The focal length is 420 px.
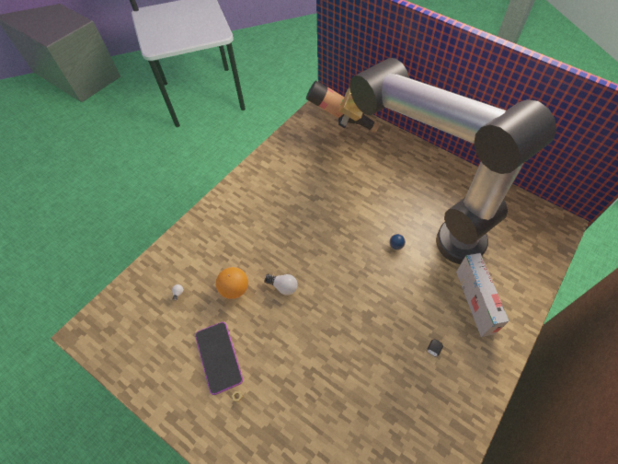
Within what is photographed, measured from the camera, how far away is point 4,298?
6.281 feet

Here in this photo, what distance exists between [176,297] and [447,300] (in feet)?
2.20

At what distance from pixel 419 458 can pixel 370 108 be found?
0.79 m

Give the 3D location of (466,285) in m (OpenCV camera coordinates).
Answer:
(0.393, 0.134, 1.017)

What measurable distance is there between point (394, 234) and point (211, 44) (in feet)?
4.99

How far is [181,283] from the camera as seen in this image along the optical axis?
108.7cm

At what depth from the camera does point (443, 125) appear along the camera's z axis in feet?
2.84

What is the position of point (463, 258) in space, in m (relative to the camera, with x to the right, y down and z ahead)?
(0.397, 0.067, 1.055)

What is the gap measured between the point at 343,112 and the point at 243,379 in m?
0.75

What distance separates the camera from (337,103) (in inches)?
47.54

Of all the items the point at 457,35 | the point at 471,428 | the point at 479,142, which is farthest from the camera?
the point at 457,35

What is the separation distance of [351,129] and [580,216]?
0.73 m

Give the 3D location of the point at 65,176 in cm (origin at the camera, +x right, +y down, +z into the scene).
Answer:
(-124.9, -28.7, 226.6)

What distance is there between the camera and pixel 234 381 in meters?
0.95

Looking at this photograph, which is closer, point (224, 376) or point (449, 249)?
point (224, 376)

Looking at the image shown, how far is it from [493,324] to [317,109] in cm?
87.8

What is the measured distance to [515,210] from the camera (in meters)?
1.17

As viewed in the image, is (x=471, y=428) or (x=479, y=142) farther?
(x=471, y=428)

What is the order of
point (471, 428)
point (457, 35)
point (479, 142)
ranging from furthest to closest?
point (457, 35) > point (471, 428) > point (479, 142)

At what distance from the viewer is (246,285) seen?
1028 millimetres

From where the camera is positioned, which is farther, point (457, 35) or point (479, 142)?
point (457, 35)

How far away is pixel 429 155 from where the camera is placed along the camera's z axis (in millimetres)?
1284

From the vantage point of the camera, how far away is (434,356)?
0.96 metres
